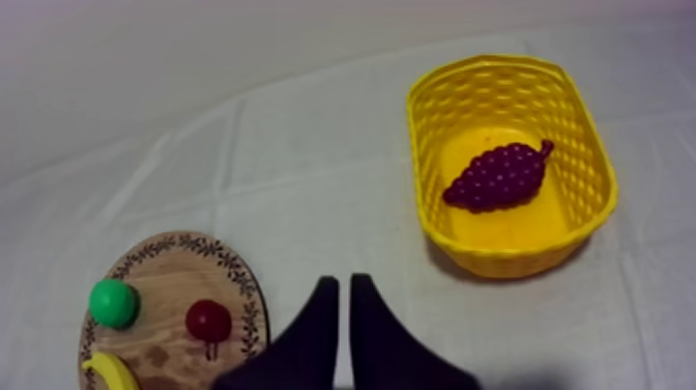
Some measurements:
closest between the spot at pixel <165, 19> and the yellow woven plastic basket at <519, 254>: the yellow woven plastic basket at <519, 254>
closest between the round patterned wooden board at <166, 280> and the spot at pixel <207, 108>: the round patterned wooden board at <166, 280>
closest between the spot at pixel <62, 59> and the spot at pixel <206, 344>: the spot at pixel <206, 344>
